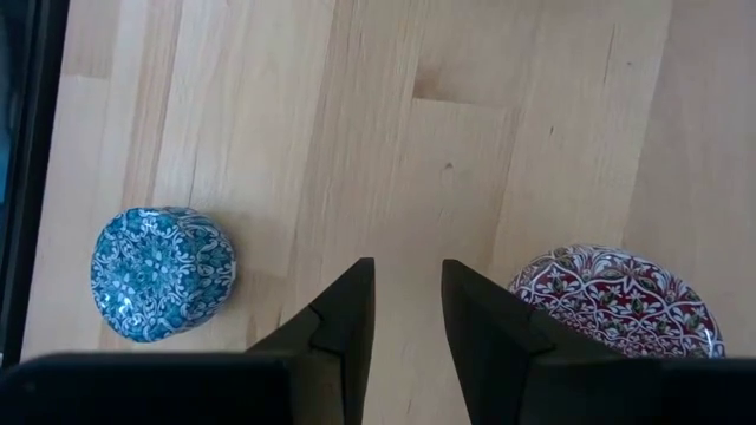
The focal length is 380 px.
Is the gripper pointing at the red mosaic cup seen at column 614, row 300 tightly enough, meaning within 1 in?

No.

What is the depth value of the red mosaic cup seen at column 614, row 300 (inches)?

4.4

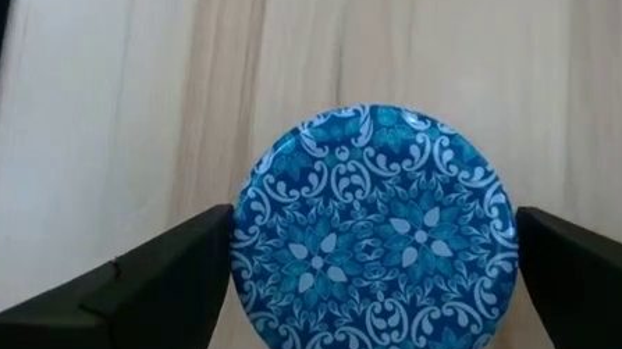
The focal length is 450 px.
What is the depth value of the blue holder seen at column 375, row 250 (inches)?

3.5

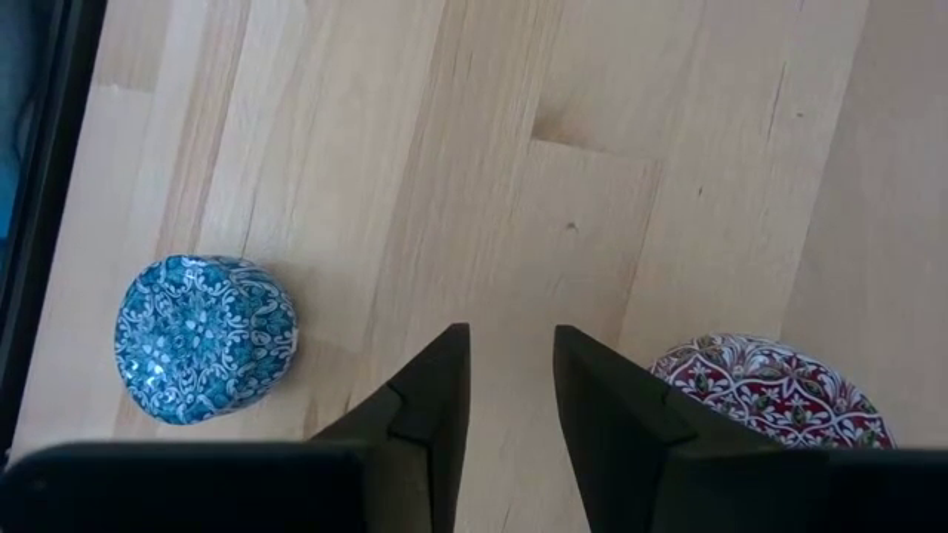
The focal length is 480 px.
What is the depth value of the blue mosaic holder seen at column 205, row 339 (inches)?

6.4

